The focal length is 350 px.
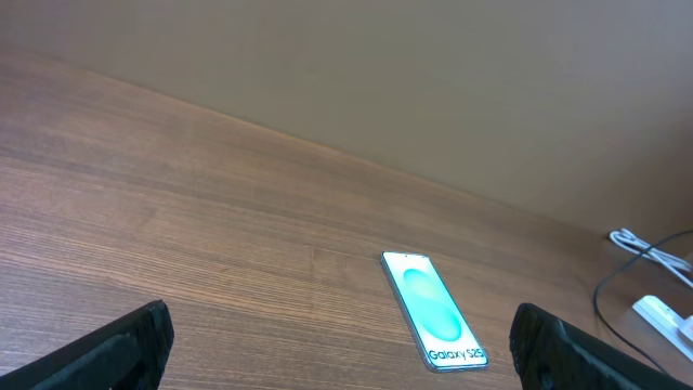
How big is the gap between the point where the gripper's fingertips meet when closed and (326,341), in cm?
21.7

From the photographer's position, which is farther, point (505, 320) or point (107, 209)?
point (505, 320)

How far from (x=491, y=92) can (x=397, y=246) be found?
341 millimetres

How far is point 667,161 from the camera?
716mm

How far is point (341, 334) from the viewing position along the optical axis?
30.5 centimetres

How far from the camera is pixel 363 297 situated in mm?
352

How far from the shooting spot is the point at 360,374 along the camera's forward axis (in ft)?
0.918

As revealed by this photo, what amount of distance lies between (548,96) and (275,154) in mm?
485

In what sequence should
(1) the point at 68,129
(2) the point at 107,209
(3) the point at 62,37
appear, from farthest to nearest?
(3) the point at 62,37, (1) the point at 68,129, (2) the point at 107,209

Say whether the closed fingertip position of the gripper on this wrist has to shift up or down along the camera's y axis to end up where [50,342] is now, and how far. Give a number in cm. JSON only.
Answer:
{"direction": "down", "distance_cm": 5.8}

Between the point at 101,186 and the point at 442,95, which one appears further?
the point at 442,95

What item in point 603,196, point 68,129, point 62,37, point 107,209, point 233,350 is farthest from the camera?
point 603,196

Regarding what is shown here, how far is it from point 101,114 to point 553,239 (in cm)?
76.7

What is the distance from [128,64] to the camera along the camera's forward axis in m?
0.529

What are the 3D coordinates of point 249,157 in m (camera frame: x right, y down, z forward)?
(-0.137, -0.054, 0.494)

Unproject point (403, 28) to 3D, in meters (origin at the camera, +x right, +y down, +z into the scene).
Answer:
(0.086, -0.257, 0.536)

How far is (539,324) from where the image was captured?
8.3cm

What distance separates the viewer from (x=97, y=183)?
344mm

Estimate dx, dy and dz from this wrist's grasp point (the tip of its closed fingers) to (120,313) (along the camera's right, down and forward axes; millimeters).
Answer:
(-160, 50, 153)

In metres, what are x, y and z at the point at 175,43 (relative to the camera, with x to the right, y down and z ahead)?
(-0.255, -0.227, 0.520)

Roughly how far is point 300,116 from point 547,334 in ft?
1.829

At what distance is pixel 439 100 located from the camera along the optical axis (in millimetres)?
602

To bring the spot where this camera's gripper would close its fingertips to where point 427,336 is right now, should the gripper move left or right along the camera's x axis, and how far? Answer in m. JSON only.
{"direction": "right", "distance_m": 0.077}

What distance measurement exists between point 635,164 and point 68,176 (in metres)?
0.939

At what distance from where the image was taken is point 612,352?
2.60 inches

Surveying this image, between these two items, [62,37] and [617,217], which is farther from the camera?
[617,217]
